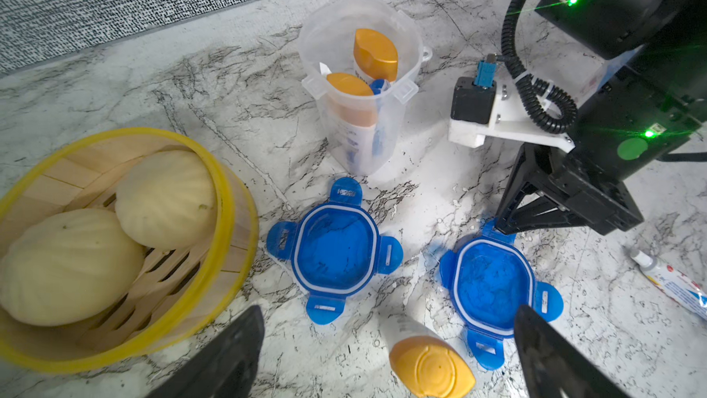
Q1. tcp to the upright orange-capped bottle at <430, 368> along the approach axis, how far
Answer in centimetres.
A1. 1.0 cm

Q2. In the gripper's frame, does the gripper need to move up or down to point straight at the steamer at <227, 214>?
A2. down

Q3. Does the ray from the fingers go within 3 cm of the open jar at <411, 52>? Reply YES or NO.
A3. NO

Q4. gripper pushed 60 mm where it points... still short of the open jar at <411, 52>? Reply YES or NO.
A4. YES

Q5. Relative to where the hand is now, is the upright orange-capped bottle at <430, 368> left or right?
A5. right

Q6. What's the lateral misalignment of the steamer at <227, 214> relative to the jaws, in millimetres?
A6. 119 mm left

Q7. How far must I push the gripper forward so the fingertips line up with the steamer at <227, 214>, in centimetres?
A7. 10.2 cm

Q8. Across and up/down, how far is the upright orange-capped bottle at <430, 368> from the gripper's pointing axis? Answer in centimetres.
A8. 2.3 cm right / 5.0 cm down

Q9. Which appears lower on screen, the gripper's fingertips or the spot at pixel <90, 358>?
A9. the spot at pixel <90, 358>

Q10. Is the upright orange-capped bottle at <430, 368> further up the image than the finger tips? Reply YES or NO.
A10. NO

